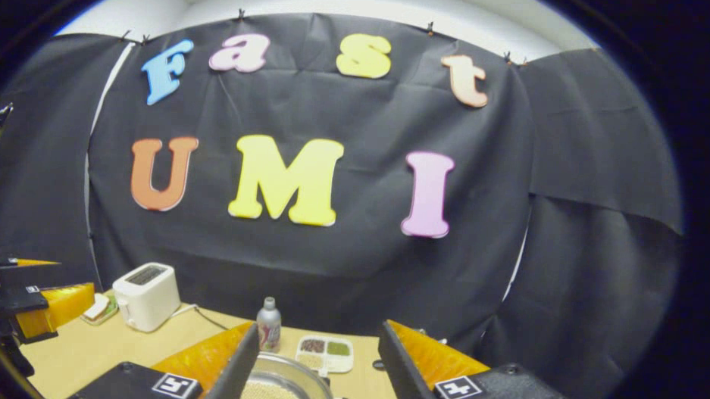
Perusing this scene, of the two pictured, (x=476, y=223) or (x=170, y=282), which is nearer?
(x=170, y=282)

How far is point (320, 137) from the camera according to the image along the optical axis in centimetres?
79.9

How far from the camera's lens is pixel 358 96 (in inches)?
32.33

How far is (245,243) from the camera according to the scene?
752 mm

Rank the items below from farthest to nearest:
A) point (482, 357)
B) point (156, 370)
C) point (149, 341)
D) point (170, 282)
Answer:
point (482, 357) → point (170, 282) → point (149, 341) → point (156, 370)

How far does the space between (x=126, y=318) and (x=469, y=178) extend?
122.1 cm

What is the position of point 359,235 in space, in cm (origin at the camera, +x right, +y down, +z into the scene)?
(1.6, 12.8, 78.3)

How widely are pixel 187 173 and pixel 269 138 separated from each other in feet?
1.09

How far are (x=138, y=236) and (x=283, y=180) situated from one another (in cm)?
67.5

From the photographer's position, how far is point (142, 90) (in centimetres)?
71.5

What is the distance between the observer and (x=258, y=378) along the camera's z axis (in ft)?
1.16

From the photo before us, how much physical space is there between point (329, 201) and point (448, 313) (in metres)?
0.64

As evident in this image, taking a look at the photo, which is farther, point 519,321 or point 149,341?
point 519,321

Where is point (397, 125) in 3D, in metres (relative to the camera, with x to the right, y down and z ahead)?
(0.153, -0.296, 0.822)

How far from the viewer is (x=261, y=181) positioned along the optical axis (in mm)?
764

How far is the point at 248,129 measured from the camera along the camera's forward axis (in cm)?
76.6

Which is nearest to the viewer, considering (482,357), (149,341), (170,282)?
(149,341)

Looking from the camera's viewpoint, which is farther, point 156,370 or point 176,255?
point 176,255

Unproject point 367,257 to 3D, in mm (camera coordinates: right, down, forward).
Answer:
(44, 211, 779)

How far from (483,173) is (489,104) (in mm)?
350

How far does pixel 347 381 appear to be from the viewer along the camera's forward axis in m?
0.45

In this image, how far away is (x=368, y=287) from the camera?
78.0 centimetres

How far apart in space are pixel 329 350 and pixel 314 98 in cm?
92.0
